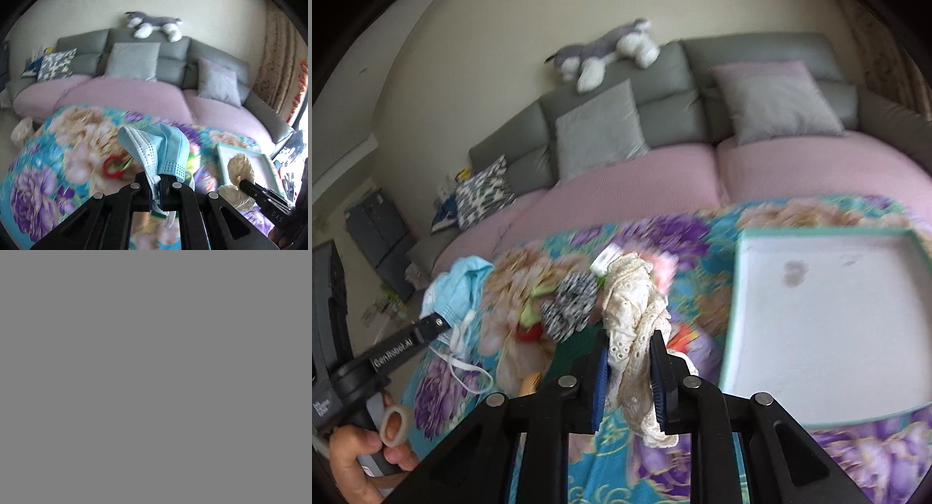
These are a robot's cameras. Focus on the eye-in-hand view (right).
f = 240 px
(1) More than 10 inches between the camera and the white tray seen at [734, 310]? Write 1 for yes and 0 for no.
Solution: 0
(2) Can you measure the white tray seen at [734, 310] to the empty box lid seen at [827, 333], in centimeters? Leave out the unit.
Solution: 10.0
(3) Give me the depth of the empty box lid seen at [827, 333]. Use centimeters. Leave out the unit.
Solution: 15.7
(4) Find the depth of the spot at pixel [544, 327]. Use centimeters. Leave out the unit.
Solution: 24.0
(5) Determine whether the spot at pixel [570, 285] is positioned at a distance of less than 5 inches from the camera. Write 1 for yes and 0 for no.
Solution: 0
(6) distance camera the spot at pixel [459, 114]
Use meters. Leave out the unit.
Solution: 1.195
